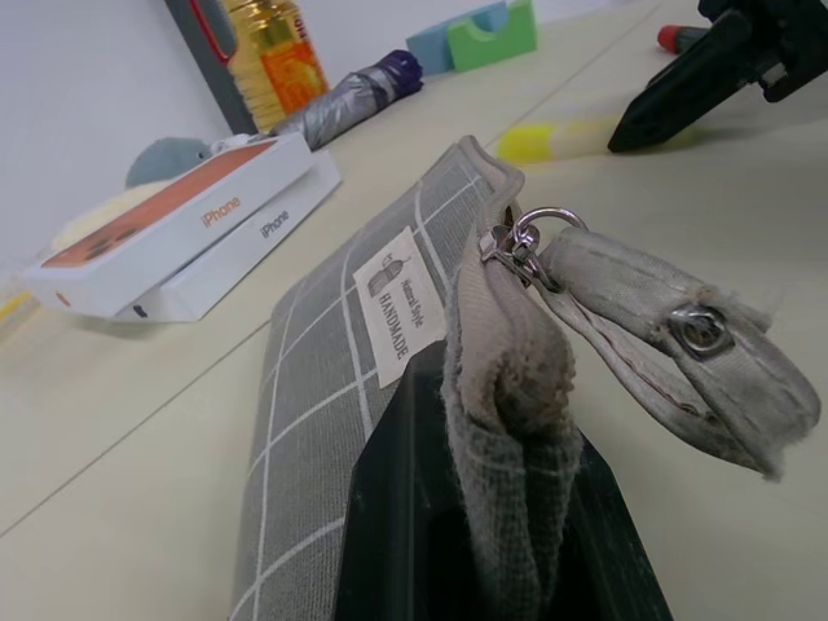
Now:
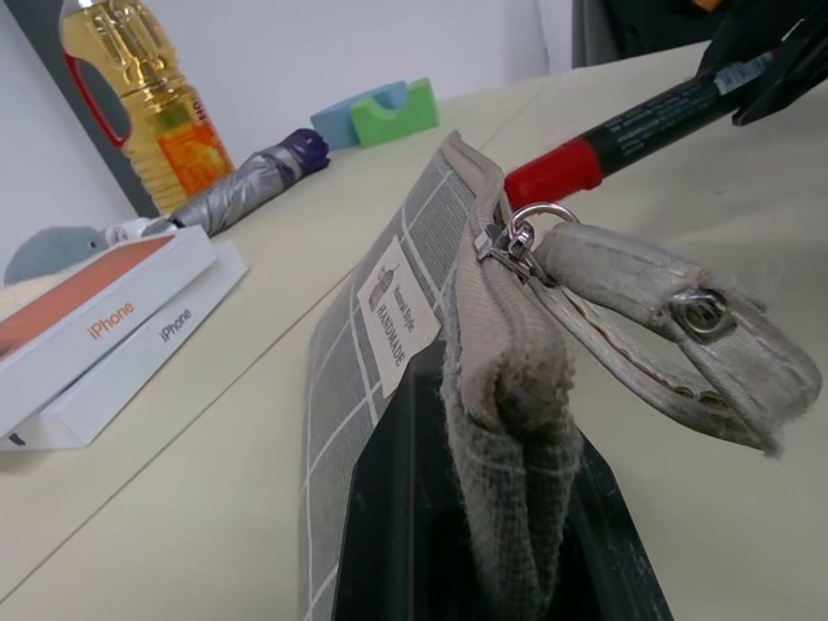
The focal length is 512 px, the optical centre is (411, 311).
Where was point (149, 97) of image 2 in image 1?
[254, 13]
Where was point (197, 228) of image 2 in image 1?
[297, 134]
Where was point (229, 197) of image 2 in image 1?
[325, 115]
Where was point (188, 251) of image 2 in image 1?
[289, 155]
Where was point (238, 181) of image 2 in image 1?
[334, 100]
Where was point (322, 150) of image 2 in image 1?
[416, 73]
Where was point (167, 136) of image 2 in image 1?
[269, 53]
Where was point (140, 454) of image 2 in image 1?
[243, 328]
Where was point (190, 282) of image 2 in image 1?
[289, 186]
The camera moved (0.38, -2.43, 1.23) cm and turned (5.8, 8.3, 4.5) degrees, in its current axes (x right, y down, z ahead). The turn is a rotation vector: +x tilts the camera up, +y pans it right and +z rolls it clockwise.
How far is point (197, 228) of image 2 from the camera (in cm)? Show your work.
In image 1: (297, 134)
Lens distortion: small
With the camera's turn undone = (297, 134) rotated by (-5.8, -8.3, -4.5) degrees = (209, 196)
Shift in y = 196 − 228 = -32 px
Pixels from centre = 196 − 311 = -115 px
Depth = (focal length × move down − pixels from centre × move ahead) / shift = (512 × (-2.43) − (-115) × 1.23) / (-32) = (-1244.16 − (-141.45)) / (-32) = -1102.71 / (-32) = 34.5 cm
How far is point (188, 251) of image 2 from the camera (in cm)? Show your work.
In image 1: (289, 155)
Lens distortion: small
With the camera's turn undone = (289, 155) rotated by (-5.8, -8.3, -4.5) degrees = (201, 217)
Shift in y = 217 − 251 = -34 px
Pixels from centre = 217 − 311 = -94 px
Depth = (focal length × move down − pixels from centre × move ahead) / shift = (512 × (-2.43) − (-94) × 1.23) / (-34) = (-1244.16 − (-115.62)) / (-34) = -1128.54 / (-34) = 33.2 cm
